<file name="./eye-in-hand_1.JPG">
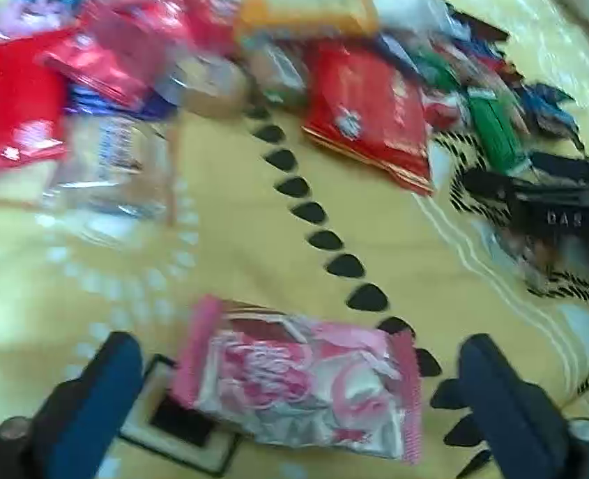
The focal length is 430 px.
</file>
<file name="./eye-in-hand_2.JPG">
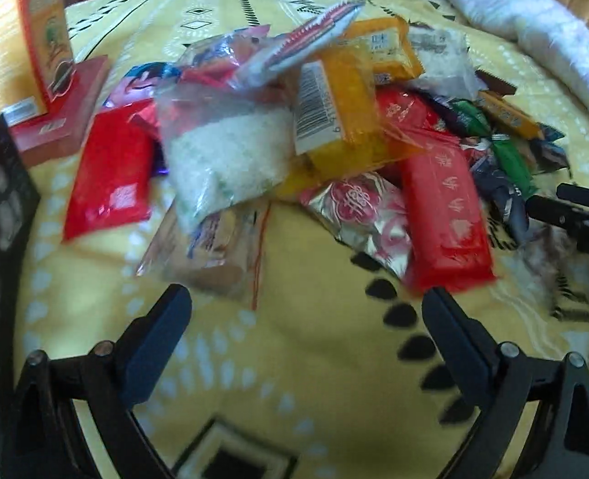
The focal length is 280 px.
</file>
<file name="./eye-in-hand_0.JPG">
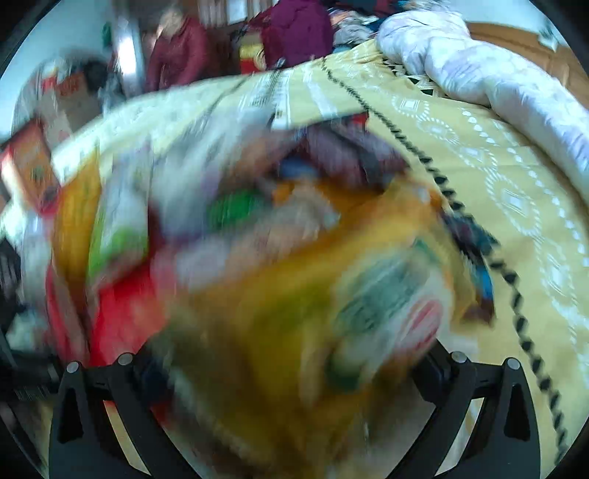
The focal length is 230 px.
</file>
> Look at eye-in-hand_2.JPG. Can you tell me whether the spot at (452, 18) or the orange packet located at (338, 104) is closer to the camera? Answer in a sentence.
I'd say the orange packet located at (338, 104).
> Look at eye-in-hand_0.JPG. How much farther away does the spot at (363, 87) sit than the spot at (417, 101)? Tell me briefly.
Roughly 11.5 cm farther from the camera.
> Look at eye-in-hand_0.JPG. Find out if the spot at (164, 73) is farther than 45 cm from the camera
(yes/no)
Yes.
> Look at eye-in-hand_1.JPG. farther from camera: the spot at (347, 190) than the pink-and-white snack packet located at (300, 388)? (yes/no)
Yes.
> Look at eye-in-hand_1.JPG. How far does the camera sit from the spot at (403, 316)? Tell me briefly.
17.4 cm from the camera.
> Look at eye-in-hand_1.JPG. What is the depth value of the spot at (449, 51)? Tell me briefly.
31.7 cm, roughly.
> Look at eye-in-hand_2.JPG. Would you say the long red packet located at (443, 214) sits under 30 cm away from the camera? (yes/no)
Yes.
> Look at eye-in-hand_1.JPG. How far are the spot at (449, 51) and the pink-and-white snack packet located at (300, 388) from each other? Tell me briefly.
Close to 30.8 cm.
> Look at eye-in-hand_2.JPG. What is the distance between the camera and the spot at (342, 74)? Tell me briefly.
Maybe 12.4 cm.
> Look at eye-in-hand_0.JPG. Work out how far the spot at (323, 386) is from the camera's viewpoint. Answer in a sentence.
Its depth is about 6.7 cm.
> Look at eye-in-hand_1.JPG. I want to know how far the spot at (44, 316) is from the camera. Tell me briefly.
Depth: 13.3 cm.
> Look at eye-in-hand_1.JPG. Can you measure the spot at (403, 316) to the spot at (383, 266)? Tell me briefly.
Straight line: 2.9 cm.
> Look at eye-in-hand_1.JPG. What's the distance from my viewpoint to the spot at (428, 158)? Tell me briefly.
Close to 26.2 cm.
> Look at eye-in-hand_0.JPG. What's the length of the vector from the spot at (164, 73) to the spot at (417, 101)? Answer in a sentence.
I get 152.8 cm.
